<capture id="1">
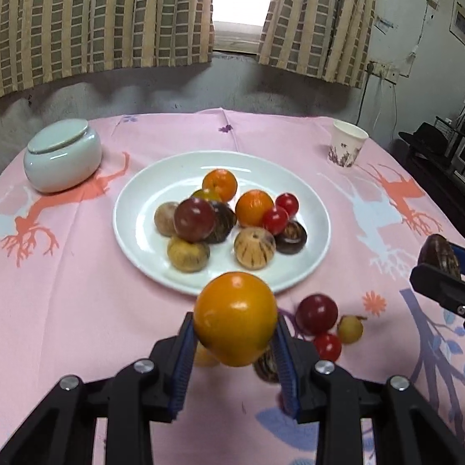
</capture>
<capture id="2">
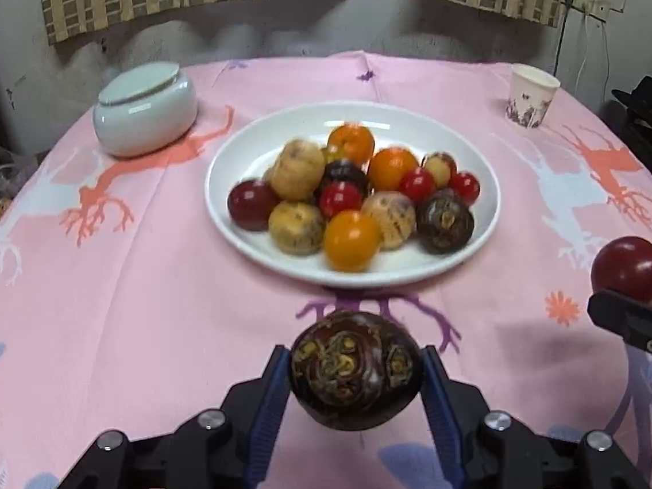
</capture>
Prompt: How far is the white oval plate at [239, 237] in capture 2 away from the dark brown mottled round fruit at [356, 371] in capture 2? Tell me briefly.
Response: I'd say 177 mm.

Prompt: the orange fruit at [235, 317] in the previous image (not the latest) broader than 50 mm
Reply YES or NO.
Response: NO

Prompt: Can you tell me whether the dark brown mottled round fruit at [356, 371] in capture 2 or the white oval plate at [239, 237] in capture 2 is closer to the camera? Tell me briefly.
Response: I'd say the dark brown mottled round fruit.

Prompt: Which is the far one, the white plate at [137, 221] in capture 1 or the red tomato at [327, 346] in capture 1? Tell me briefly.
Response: I think the white plate.

